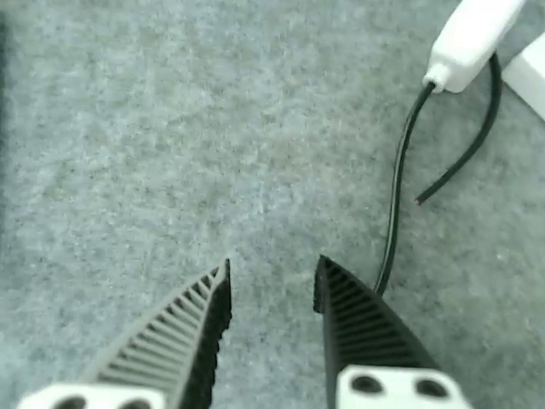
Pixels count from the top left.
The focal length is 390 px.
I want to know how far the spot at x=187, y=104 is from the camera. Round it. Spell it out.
Seventeen centimetres.
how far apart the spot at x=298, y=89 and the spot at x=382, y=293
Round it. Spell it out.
Nine centimetres.
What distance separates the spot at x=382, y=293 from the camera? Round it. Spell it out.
Fifteen centimetres.
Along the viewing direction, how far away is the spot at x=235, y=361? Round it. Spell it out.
Fourteen centimetres.
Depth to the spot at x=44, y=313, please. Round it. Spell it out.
Fifteen centimetres.
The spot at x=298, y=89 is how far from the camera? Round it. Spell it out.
Seventeen centimetres.
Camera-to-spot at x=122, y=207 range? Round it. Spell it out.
Sixteen centimetres.
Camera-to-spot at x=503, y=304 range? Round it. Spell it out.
Fifteen centimetres.
